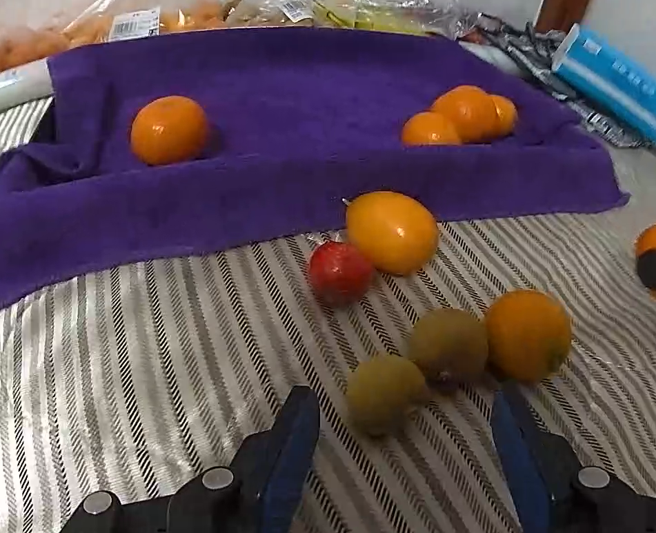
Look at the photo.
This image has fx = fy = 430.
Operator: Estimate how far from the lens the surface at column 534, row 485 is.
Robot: 7.0cm
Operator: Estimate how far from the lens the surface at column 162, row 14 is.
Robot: 32.2cm
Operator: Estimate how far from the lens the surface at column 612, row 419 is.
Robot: 13.3cm
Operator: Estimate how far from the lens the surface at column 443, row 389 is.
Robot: 14.0cm
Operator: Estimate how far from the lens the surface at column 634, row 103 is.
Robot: 34.5cm
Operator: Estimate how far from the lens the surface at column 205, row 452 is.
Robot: 11.8cm
